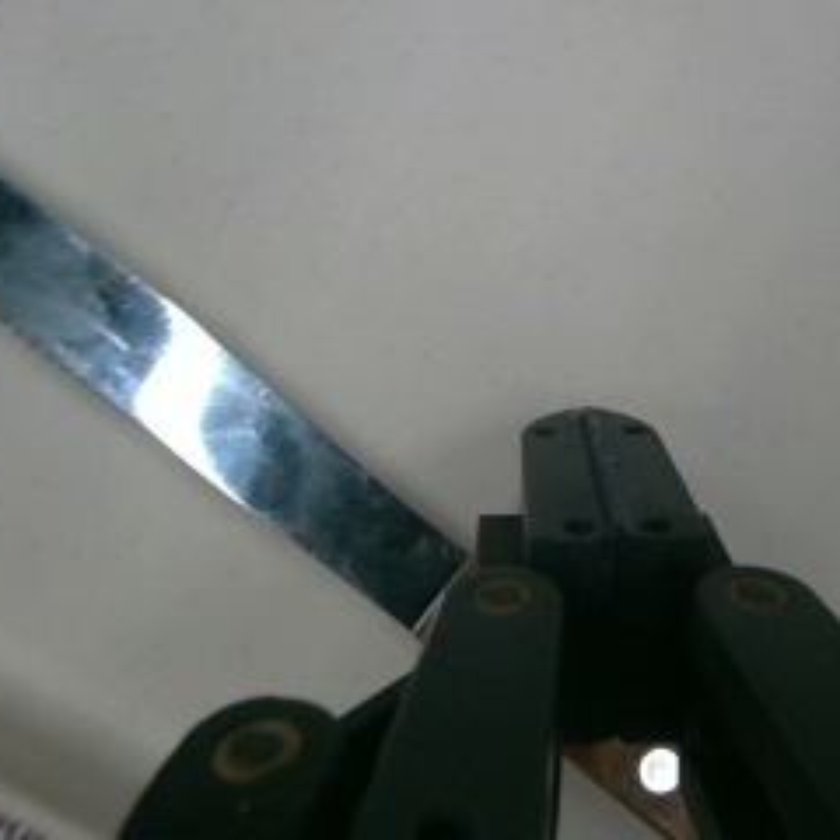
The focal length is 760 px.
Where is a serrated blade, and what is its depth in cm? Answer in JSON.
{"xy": [54, 288], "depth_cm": 10.7}
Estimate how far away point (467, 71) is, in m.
0.12
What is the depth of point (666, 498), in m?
0.08
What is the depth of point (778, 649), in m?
0.06
